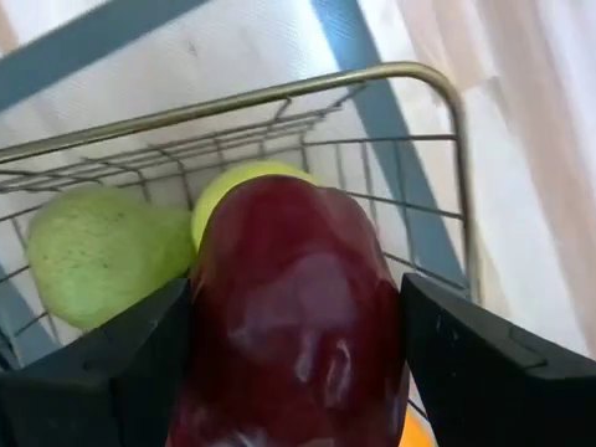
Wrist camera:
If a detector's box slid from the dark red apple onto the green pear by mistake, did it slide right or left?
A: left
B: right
A: left
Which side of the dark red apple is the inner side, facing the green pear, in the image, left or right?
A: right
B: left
B: left
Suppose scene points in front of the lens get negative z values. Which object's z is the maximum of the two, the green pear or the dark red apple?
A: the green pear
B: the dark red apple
B: the dark red apple
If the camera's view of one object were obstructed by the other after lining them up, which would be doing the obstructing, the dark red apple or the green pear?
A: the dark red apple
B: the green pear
A: the dark red apple
